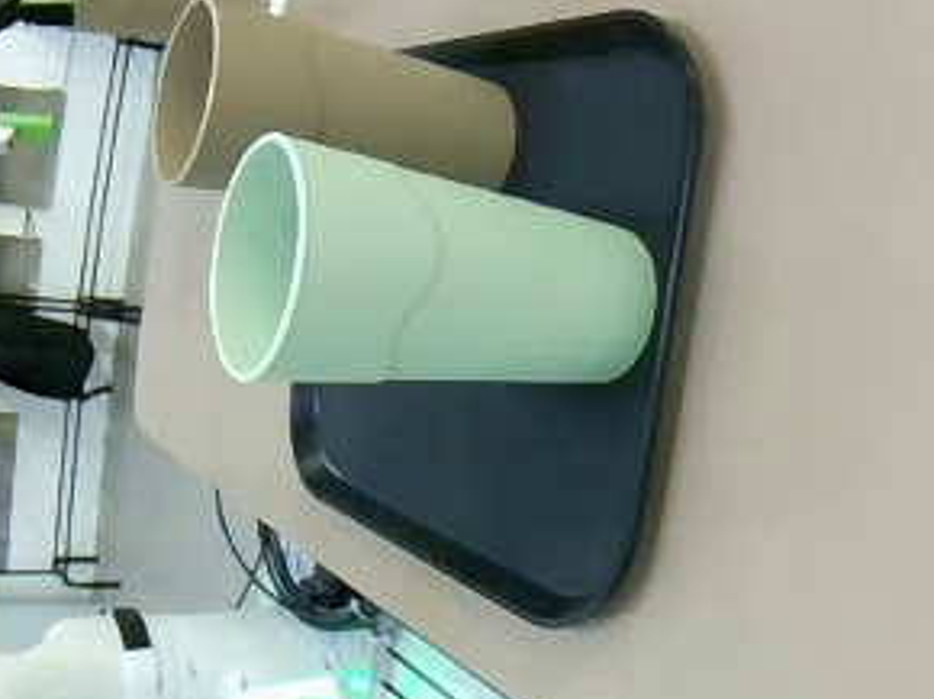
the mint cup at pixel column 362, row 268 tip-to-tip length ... 17cm
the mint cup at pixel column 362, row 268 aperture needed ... 7cm
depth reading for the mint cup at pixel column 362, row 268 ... 38cm
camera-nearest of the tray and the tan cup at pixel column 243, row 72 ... The tan cup
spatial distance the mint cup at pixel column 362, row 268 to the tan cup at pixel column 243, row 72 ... 14cm
